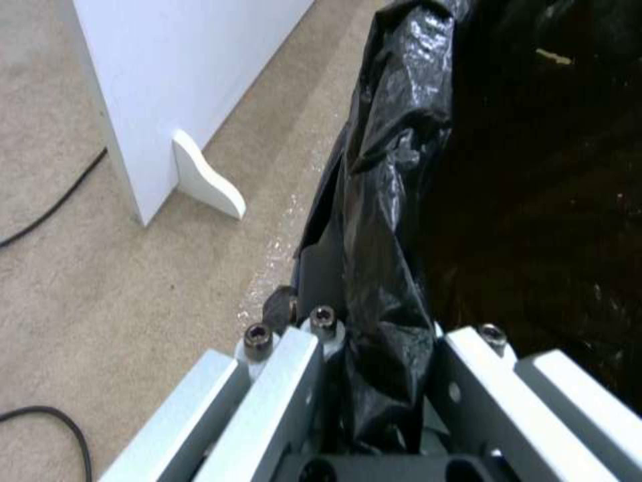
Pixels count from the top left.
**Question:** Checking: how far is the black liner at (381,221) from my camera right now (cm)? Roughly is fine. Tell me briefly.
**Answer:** The estimated depth of the black liner at (381,221) from the camera is 9 centimeters.

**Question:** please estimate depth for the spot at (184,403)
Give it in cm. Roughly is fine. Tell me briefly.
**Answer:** Relative to the camera, the spot at (184,403) sits at a depth of 7 centimeters.

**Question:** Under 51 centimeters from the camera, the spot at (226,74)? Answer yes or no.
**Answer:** no

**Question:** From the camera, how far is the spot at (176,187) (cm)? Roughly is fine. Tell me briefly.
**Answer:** In this image, the depth of the spot at (176,187) is roughly 65 centimeters.

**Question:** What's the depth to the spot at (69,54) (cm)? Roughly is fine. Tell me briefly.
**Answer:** Looking through the camera, the spot at (69,54) is about 79 centimeters away.

